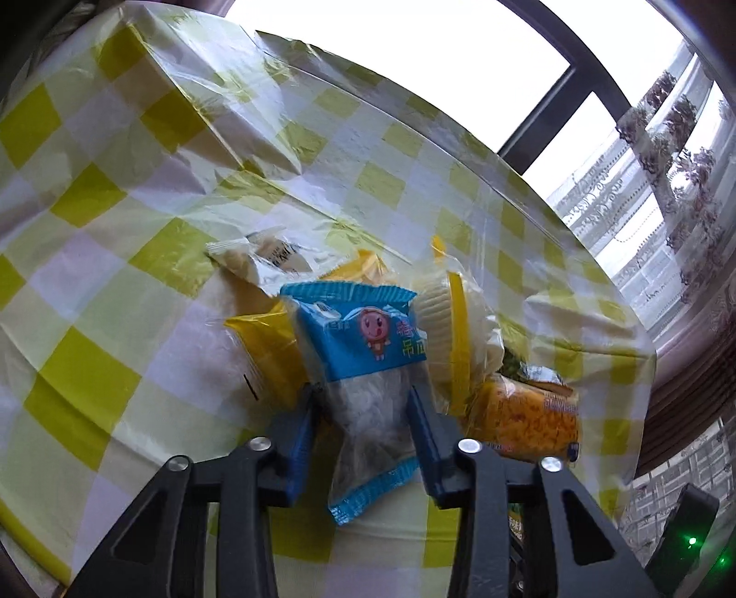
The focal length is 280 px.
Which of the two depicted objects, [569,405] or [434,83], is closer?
[569,405]

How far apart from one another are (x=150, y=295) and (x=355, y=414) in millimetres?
131

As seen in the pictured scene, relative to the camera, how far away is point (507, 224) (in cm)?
40.7

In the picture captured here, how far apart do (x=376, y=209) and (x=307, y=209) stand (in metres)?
0.084

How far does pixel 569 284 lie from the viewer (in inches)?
15.79

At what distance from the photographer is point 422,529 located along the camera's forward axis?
0.416ft

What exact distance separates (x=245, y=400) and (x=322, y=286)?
0.071 meters

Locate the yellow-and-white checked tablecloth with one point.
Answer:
(114, 193)

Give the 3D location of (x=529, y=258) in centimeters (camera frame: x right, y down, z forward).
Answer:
(27.7, -9.8, 40.8)

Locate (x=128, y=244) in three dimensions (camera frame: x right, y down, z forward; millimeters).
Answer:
(-156, -49, 136)

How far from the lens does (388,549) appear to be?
11.2 cm

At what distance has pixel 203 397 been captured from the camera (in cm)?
11.8

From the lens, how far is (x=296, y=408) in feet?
0.322

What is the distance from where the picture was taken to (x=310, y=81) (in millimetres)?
309

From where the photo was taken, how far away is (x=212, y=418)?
0.375 ft

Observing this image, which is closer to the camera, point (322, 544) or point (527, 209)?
point (322, 544)

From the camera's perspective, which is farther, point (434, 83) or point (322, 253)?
point (434, 83)

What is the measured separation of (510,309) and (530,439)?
0.225 m
